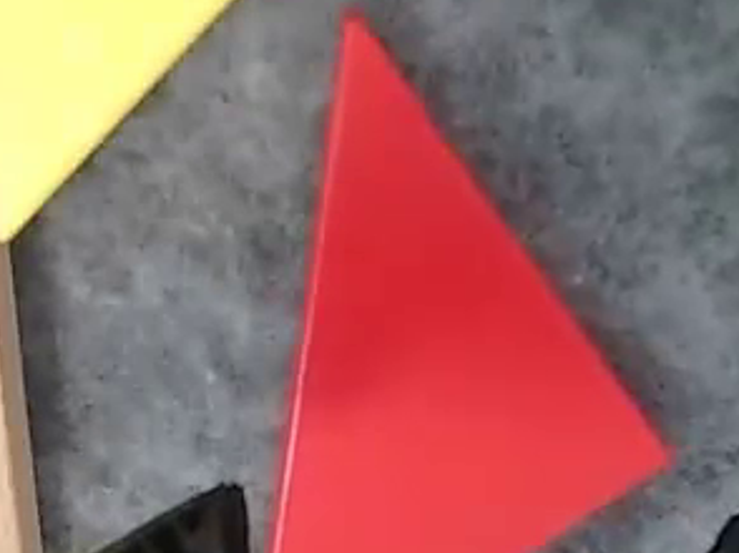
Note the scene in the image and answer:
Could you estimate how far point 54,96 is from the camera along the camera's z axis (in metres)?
0.127

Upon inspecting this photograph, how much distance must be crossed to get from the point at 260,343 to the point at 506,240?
0.035m

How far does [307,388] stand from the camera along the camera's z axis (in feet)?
0.462

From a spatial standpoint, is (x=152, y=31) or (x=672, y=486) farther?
(x=672, y=486)

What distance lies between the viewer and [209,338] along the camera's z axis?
0.146 meters

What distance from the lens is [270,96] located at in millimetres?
136

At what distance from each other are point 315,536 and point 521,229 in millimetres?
48

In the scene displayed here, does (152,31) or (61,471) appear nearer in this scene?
(152,31)

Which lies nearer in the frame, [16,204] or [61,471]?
[16,204]

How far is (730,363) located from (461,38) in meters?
0.054

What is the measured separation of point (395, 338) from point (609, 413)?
0.029m

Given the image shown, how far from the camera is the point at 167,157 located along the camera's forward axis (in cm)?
13.8

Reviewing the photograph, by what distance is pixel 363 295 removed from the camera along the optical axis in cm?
13.7

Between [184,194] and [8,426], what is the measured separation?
37mm

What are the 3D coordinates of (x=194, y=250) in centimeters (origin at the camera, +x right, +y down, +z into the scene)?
(-2.2, -0.3, 14.2)

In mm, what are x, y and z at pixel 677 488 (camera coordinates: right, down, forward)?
(41, 29, 153)

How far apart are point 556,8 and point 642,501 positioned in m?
0.066

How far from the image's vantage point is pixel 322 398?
14.1 centimetres

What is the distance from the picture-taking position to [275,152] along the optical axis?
13.8 centimetres

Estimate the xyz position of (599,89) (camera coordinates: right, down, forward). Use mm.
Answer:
(27, -22, 136)

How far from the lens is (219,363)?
147mm
